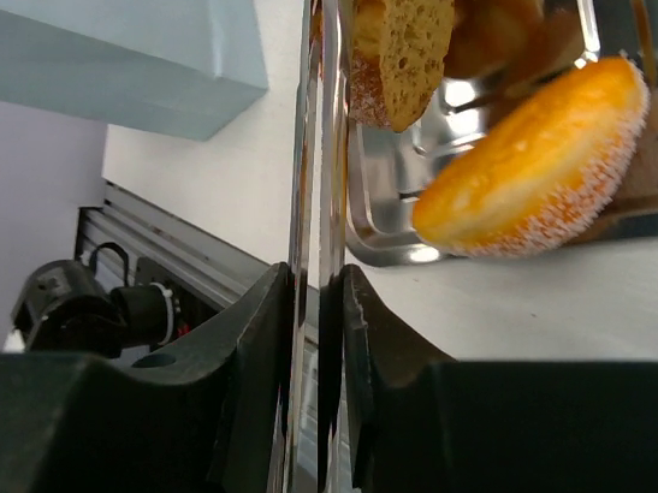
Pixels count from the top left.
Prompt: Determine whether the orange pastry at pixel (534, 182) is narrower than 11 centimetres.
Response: Yes

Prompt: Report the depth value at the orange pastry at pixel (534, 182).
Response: About 190 millimetres

